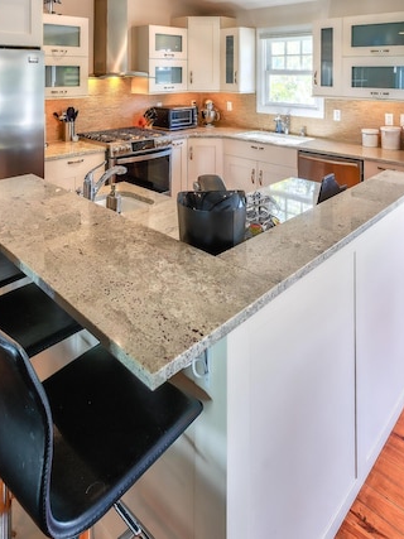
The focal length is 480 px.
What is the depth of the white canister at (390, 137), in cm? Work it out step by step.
Endpoints: (390, 125), (390, 150)
True span ~ 21.3 cm
Span in the image = 150 - 125 = 25 px
Distance from the camera = focal length * true span / span in the image = 480 * 21.3 / 25 = 409.0 cm
